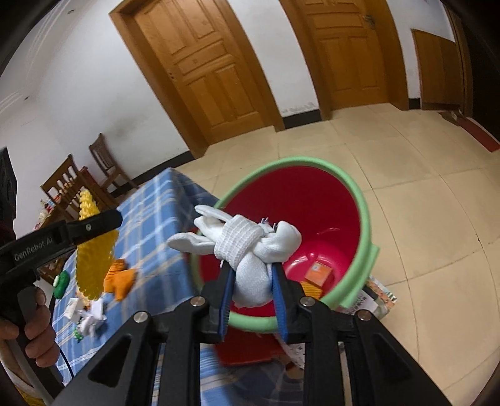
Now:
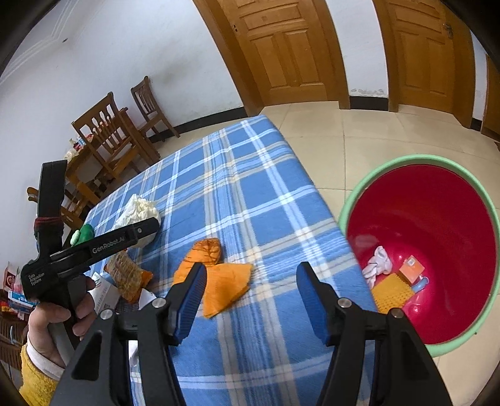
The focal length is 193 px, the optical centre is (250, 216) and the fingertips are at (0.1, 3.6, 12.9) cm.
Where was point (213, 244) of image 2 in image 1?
[120, 261]
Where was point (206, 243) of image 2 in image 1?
[116, 261]
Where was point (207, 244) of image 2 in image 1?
[117, 262]
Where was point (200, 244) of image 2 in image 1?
[114, 262]
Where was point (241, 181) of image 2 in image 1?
[143, 223]
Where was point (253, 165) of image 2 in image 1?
[151, 210]
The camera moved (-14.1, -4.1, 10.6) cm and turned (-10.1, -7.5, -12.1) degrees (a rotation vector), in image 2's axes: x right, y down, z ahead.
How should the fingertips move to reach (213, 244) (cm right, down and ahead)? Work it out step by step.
Same point in image 1: (120, 261)
Lens distortion: too large to triangulate
Depth by eye ≈ 17.0 cm
Right of the camera = (x − centre x) × depth ÷ focal length = (213 − 250) × 17.0 ÷ 193 = -3.3 cm
Down from the camera = (y − centre y) × depth ÷ focal length = (244 − 216) × 17.0 ÷ 193 = 2.5 cm
From the fingertips = (right, down, depth) − fingertips = (-3.3, 2.5, 17.0) − (0.1, 3.6, 12.9) = (-3.4, -1.1, 4.1) cm
Is that point where the fingertips would close? no
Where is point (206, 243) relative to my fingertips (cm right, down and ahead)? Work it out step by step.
Same point in image 1: (116, 261)
Lens distortion: too large to triangulate
Depth by eye ≈ 16.7 cm
Right of the camera = (x − centre x) × depth ÷ focal length = (206 − 250) × 16.7 ÷ 193 = -3.8 cm
Down from the camera = (y − centre y) × depth ÷ focal length = (243 − 216) × 16.7 ÷ 193 = 2.3 cm
From the fingertips = (right, down, depth) − fingertips = (-3.8, 2.3, 16.7) − (0.1, 3.6, 12.9) = (-3.9, -1.3, 3.8) cm
Is that point where the fingertips would close? no
